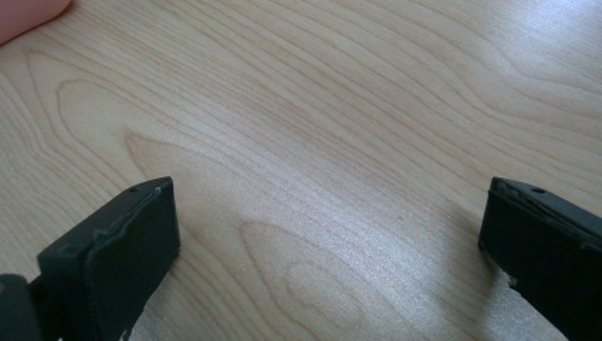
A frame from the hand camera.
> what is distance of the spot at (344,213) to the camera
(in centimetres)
About 10.1 cm
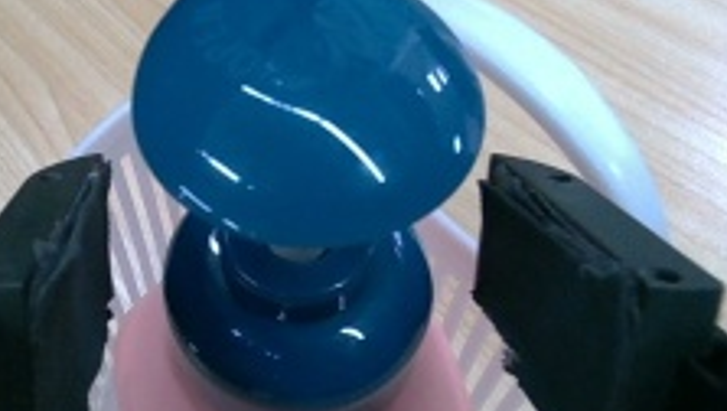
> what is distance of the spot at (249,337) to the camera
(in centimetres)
About 8.3 cm
